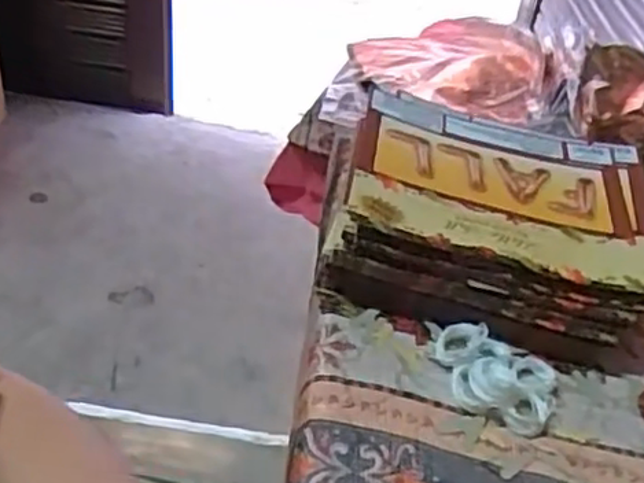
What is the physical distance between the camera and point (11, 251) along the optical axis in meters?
1.610

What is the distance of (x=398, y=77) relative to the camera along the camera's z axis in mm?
721

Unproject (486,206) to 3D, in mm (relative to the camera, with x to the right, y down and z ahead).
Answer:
(111, -24, 548)

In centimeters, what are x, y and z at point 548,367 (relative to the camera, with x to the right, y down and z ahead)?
(14.5, 8.1, 52.0)

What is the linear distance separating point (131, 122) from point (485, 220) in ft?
4.923

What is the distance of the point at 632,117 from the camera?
706 millimetres

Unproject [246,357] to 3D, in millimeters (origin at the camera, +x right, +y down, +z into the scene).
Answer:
(-133, 205, 1430)

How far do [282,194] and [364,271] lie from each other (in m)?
0.489

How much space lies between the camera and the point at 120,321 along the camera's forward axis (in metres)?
1.500

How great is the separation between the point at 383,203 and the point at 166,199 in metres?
1.218

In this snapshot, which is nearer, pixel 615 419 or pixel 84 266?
pixel 615 419

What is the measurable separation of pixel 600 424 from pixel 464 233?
0.475ft

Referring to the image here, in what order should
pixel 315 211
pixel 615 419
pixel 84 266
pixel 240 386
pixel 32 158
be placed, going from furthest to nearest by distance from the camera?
1. pixel 32 158
2. pixel 84 266
3. pixel 240 386
4. pixel 315 211
5. pixel 615 419

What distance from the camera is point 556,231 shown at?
0.539m

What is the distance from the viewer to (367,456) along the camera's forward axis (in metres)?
0.450

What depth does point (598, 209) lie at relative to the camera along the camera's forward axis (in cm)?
57.2

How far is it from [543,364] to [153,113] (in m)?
1.553

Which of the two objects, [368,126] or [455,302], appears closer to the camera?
[455,302]

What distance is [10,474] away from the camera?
0.325 metres

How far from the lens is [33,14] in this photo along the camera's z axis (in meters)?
1.769

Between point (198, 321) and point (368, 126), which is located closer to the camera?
point (368, 126)

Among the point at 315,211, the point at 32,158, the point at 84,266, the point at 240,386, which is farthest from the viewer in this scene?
the point at 32,158

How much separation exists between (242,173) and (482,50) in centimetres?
105.6
